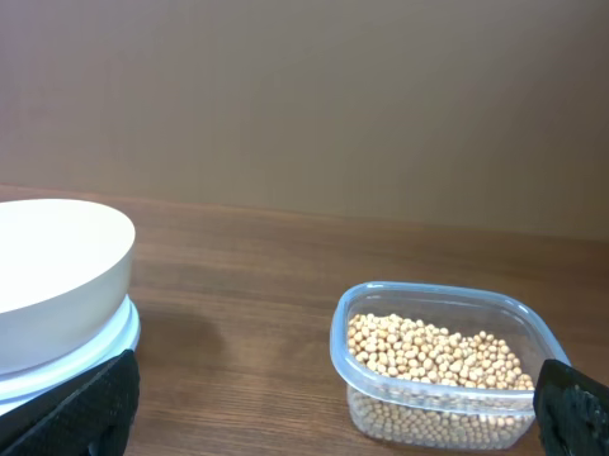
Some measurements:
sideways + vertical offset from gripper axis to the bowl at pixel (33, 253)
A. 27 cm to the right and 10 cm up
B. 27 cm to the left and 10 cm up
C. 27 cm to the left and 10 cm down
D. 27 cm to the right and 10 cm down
C
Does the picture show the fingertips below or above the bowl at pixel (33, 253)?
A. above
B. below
B
